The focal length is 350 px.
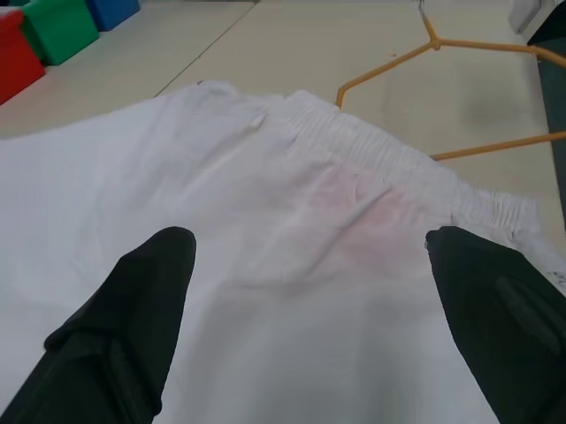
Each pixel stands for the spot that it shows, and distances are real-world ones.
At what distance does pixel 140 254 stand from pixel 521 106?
1.129 feet

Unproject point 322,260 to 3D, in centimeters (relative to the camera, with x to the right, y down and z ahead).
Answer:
(2.3, 2.7, 20.1)

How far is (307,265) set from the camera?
0.20 m

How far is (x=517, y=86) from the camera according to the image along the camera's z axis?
0.32 meters

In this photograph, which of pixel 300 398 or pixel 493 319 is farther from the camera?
pixel 300 398

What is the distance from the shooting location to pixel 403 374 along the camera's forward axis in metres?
0.16

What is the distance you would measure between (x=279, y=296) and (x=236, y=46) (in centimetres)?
38.1

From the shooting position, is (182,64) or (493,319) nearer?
(493,319)

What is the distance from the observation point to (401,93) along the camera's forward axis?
33.1cm

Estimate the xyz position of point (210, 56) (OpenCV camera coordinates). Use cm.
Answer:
(-9.1, -20.3, 44.5)

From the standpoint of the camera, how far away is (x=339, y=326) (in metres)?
0.18

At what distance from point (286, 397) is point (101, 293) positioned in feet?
0.40

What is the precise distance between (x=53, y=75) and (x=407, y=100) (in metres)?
0.45

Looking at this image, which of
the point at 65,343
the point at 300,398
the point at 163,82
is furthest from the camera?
the point at 163,82

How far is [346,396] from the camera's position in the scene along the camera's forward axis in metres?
0.16

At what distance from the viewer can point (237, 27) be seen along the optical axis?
50.4cm

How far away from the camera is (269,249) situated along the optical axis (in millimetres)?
210
